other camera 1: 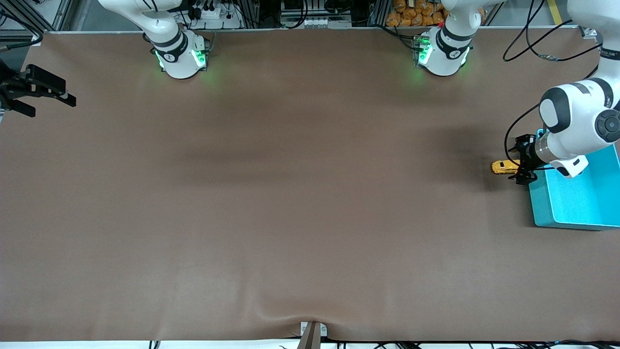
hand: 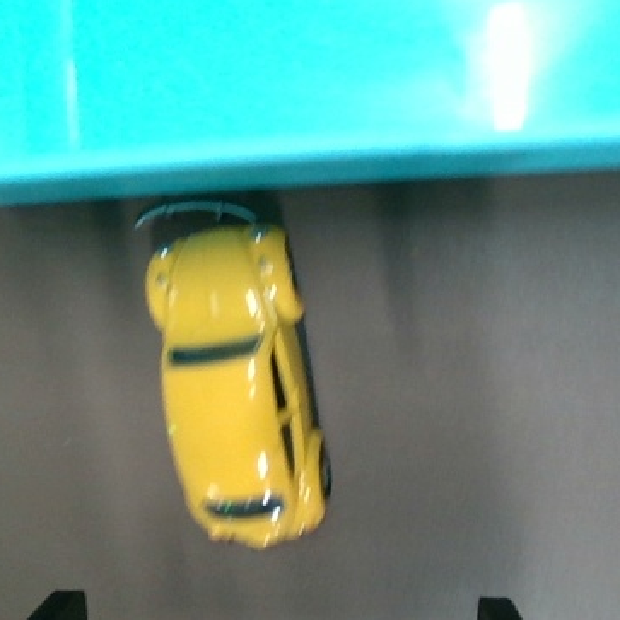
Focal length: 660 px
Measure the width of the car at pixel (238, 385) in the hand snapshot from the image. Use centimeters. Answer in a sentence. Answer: A grasp on the car at pixel (238, 385) in the hand snapshot requires a jaw opening of about 5.1 centimetres.
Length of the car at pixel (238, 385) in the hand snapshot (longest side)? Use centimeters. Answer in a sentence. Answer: At full length, the car at pixel (238, 385) in the hand snapshot measures close to 11.8 centimetres.
